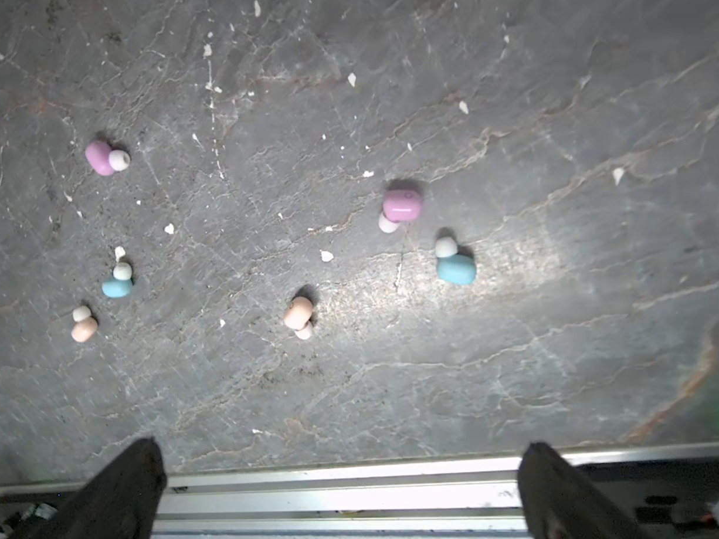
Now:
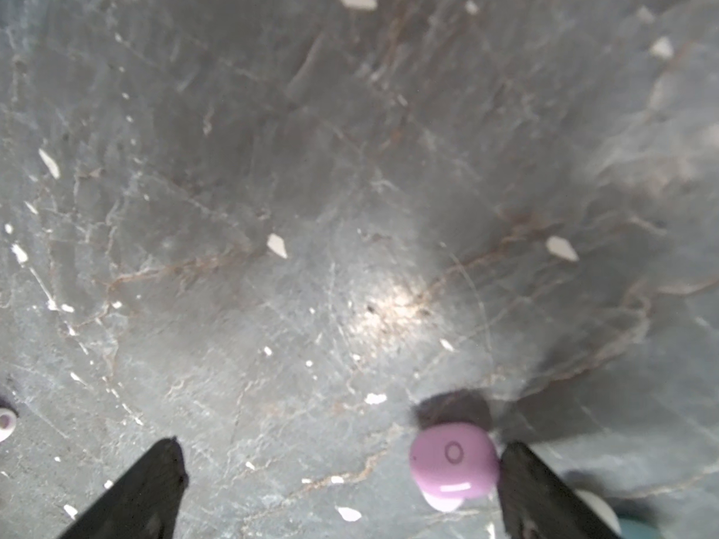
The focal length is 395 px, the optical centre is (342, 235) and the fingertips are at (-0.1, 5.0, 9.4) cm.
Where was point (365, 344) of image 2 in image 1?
[373, 140]
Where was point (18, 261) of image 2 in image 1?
[203, 54]
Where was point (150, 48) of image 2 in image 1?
out of view
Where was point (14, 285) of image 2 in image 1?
[191, 68]
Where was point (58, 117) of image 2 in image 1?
out of view
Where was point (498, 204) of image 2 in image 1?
[446, 82]
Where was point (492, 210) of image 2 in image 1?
[443, 84]
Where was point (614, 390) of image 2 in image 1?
[469, 181]
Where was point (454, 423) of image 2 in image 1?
[400, 193]
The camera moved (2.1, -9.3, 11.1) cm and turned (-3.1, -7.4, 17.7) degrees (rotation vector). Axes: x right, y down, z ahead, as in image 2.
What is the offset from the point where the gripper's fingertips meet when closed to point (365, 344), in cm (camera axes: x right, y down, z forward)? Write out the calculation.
Same point in image 1: (373, 140)
Lens distortion: small
With the camera's turn undone = (373, 140) rotated by (3.1, 7.4, -17.7) degrees = (390, 103)
Shift in y = 103 - 344 = -241 px
Pixels from centre = 103 - 235 = -132 px
Depth = (focal length * move down - pixels from centre * move ahead) / shift = (395 * (-9.3) - (-132) * 11.1) / (-241) = (-3673.5 - (-1465.2)) / (-241) = -2208.3 / (-241) = 9.2 cm
Right of the camera = (x - centre x) * depth / focal length = (365 - 342) * 9.2 / 395 = 0.5 cm
Down from the camera = (y - centre y) * depth / focal length = (344 - 235) * 9.2 / 395 = 2.5 cm
From the fingertips = (right, down, depth) - fingertips = (0.5, 2.5, 9.2) - (-0.1, 5.0, 9.4) = (0.6, -2.5, -0.2) cm
Between the fingers? no
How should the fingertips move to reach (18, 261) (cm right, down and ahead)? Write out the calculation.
Same point in image 1: (203, 54)
Lens distortion: small
With the camera's turn undone = (203, 54) rotated by (3.1, 7.4, -17.7) degrees = (205, 79)
Shift in x = 205 - 18 = 187 px
Pixels from centre = 205 - 342 = -137 px
Depth = (focal length * move right - pixels from centre * move ahead) / shift = (395 * 2.1 - (-137) * 11.1) / 187 = (829.5 - (-1520.7)) / 187 = 2350.2 / 187 = 12.6 cm
Right of the camera = (x - centre x) * depth / focal length = (18 - 342) * 12.6 / 395 = -10.3 cm
Down from the camera = (y - centre y) * depth / focal length = (261 - 235) * 12.6 / 395 = 0.8 cm
From the fingertips = (right, down, depth) - fingertips = (-10.3, 0.8, 12.6) - (-0.1, 5.0, 9.4) = (-10.2, -4.2, 3.2) cm
Between the fingers? no
